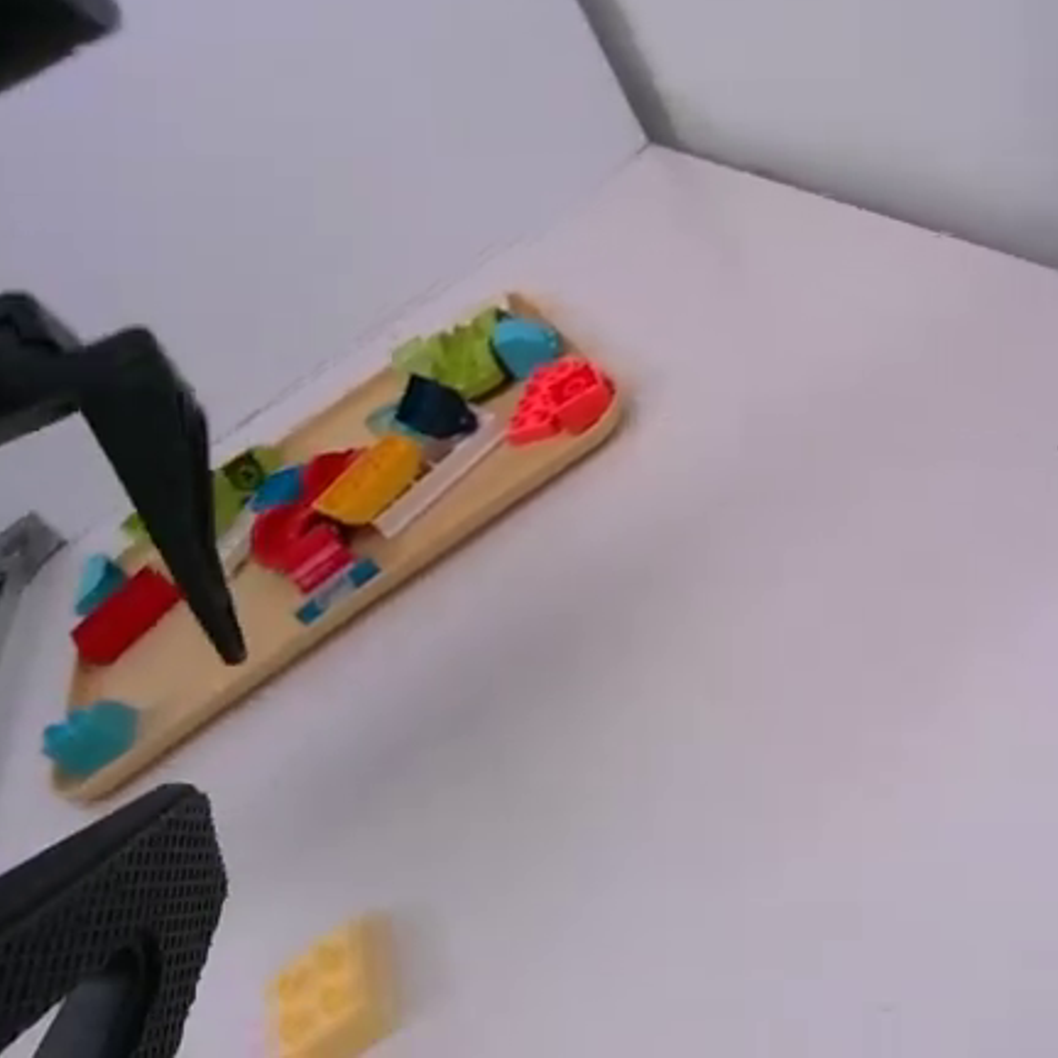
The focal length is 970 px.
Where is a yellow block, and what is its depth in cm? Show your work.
Location: (331, 997)
Opposite edges: (271, 996), (395, 983)
Span in the image = sqrt((395 - 271)^2 + (996 - 983)^2) = 125 px
Real span: about 4.2 cm
Distance from the camera = focal length * real span / span in the image = 970 * 4.2 / 125 = 32.6 cm
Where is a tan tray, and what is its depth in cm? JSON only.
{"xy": [180, 684], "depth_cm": 54.8}
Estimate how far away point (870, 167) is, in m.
0.620
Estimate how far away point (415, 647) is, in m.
0.479
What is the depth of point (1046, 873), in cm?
26.5
